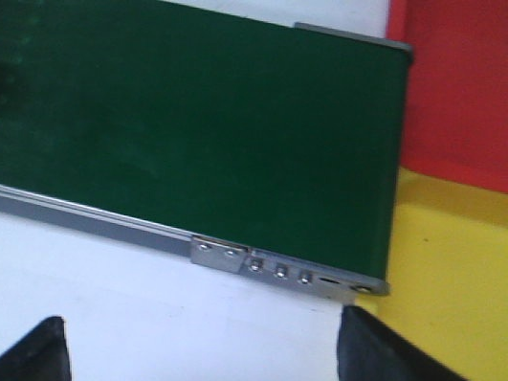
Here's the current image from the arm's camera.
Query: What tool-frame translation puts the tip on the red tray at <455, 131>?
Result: Right 0.190 meters, then up 0.006 meters, then forward 0.264 meters
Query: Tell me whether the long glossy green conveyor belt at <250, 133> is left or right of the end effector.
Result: Right
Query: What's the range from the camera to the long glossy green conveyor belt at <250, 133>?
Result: 0.284 meters
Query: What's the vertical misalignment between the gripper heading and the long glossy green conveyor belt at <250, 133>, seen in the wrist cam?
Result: Up 0.019 meters
